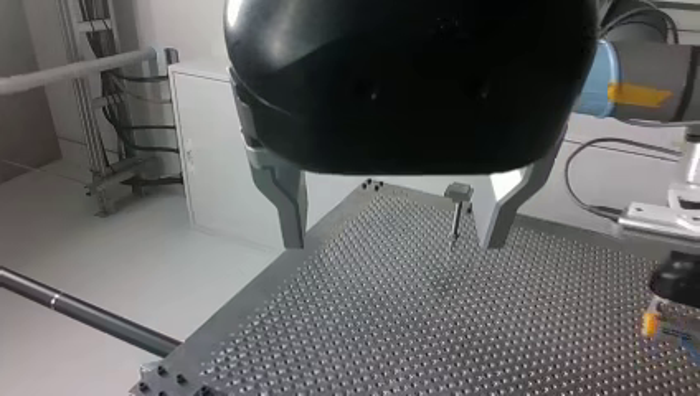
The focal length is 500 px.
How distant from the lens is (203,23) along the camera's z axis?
6.711 feet

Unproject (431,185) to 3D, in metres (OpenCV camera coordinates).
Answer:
(0.243, -0.089, 1.599)

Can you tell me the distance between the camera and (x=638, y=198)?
1371mm

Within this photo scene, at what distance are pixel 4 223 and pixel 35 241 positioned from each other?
24.9cm

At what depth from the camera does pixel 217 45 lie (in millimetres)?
2067

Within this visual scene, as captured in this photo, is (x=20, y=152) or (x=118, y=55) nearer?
(x=118, y=55)

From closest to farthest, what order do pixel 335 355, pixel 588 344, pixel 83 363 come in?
pixel 335 355 < pixel 588 344 < pixel 83 363

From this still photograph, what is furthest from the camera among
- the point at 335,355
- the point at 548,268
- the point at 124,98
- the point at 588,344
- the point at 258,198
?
the point at 124,98

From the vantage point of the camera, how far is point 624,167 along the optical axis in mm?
1355

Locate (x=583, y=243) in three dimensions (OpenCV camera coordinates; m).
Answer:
(0.435, 0.057, 0.962)

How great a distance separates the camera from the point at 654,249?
3.129 ft

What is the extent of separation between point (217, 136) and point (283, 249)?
521 mm

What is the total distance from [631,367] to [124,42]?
229.8cm

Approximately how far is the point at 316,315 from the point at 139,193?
205.2 cm

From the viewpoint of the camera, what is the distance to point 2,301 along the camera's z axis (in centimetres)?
186.1

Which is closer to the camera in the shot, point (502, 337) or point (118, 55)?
point (502, 337)

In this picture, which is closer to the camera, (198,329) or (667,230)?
(667,230)

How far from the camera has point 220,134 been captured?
1920 mm

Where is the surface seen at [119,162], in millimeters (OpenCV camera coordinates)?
(-1135, -246, 2422)

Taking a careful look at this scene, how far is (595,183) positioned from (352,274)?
901 millimetres

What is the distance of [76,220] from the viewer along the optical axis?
89.33 inches

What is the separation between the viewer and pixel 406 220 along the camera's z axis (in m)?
1.004

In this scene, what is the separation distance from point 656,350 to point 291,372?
510 mm
